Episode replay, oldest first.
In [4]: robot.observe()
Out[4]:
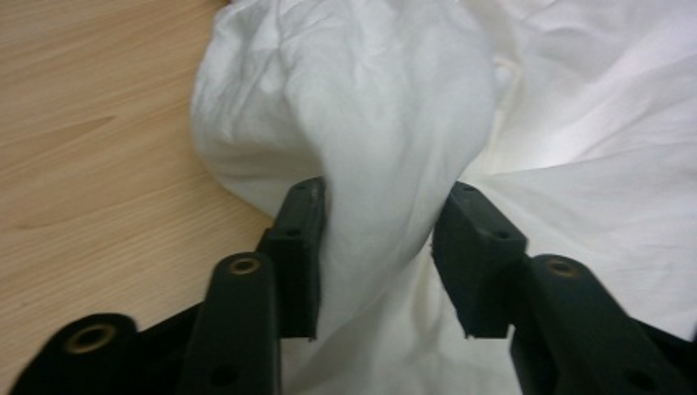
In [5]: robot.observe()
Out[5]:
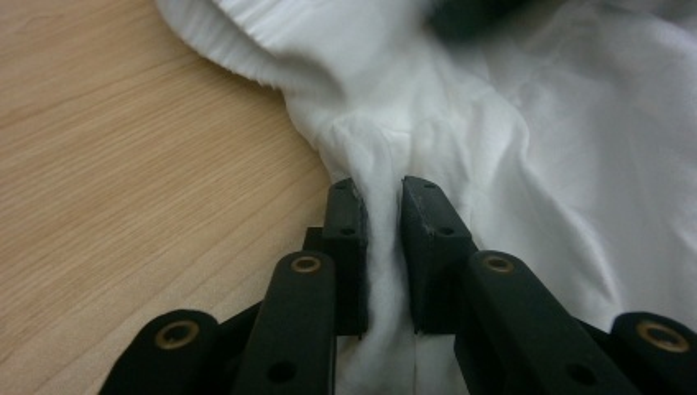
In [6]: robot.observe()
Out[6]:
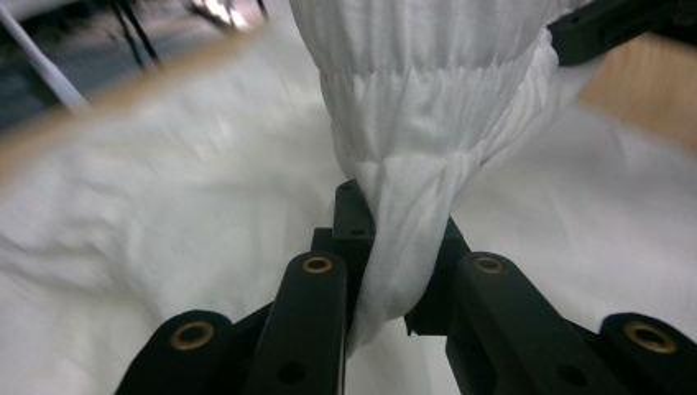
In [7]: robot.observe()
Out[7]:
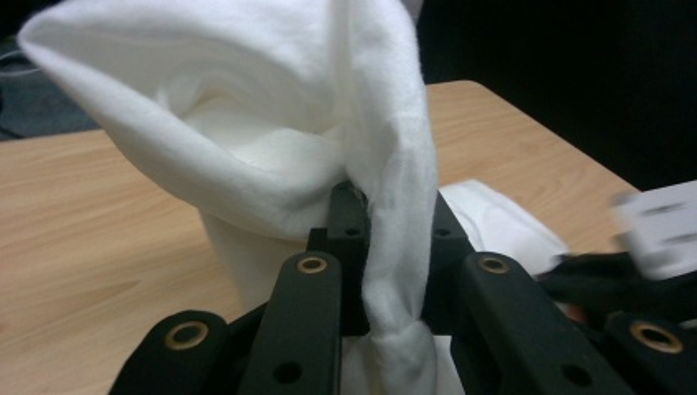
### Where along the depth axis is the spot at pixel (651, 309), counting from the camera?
188 mm.

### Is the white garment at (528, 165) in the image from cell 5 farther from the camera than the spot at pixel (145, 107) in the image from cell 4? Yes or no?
No.

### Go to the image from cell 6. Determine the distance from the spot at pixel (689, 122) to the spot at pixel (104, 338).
449 mm.

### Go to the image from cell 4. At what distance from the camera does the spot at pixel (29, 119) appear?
205 mm.

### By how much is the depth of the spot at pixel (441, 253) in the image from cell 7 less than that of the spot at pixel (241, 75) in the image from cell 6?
292 mm.

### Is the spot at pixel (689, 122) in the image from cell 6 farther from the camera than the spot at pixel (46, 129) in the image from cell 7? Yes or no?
No.

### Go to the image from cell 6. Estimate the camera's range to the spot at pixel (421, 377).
193 mm.

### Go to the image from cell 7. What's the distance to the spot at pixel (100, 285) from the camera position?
244 mm.

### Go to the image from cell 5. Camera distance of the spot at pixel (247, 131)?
142 mm.

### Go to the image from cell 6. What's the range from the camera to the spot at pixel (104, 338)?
214 mm.

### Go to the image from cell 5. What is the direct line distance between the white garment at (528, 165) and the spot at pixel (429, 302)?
75 mm.

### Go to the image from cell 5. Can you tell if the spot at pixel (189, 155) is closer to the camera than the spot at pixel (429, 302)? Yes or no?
No.

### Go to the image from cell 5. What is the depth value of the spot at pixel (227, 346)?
60 mm.

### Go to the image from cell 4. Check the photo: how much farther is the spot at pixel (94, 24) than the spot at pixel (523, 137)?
46 mm.

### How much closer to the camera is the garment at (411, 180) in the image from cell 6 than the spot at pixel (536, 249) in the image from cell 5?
23 mm.

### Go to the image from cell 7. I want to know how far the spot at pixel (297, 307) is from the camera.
61 mm.

